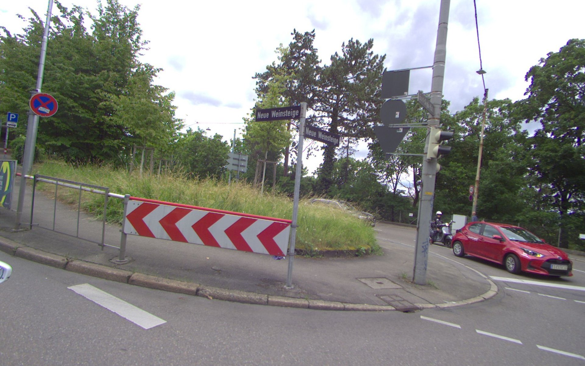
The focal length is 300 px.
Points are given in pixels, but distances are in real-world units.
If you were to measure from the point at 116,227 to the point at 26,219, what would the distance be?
1720 millimetres

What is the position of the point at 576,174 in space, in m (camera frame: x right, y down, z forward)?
(16.67, -0.93, 17.76)

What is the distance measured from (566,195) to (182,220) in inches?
930

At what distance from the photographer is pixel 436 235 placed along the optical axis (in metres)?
15.2

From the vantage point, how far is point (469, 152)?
28.1 metres

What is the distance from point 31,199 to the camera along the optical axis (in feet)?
28.8

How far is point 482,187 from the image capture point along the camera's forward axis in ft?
75.6

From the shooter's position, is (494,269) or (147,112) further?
(147,112)

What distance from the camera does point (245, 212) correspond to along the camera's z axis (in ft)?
24.1

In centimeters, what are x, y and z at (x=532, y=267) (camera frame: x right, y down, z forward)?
(725, 221, 912)

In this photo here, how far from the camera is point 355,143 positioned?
119 ft

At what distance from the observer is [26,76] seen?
52.0 feet

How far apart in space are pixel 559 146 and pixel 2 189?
24761 mm

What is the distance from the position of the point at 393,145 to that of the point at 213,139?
43627mm

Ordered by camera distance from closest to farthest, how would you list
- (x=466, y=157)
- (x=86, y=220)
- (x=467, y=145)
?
(x=86, y=220)
(x=467, y=145)
(x=466, y=157)

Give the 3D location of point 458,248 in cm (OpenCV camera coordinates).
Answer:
(668, 223, 1220)

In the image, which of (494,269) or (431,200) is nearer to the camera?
(431,200)

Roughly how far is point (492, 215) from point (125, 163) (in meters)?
26.5

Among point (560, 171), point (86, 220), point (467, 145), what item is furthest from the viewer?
point (467, 145)

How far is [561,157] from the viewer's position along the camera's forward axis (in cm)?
1734

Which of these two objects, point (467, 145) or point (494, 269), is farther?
point (467, 145)

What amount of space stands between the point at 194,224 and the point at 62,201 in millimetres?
6801

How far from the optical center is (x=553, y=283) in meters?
8.78
